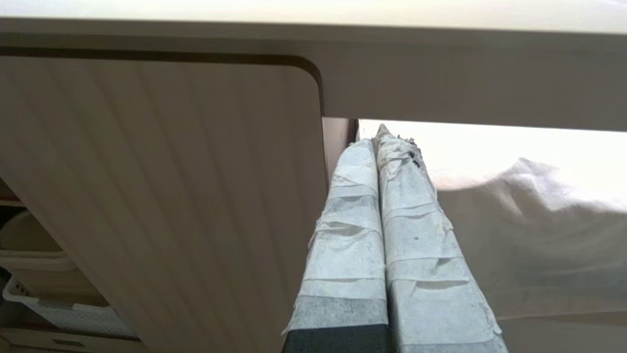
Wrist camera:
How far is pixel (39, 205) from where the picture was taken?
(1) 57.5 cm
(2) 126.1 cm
(1)
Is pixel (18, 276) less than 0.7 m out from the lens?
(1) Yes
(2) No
(2)
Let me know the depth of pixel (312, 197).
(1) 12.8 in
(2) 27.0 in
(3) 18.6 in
(3)
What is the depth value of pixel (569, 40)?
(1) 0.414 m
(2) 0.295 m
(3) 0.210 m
(2)
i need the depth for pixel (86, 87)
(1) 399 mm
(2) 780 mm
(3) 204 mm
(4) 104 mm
(1)
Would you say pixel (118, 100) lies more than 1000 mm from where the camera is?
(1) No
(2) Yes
(1)
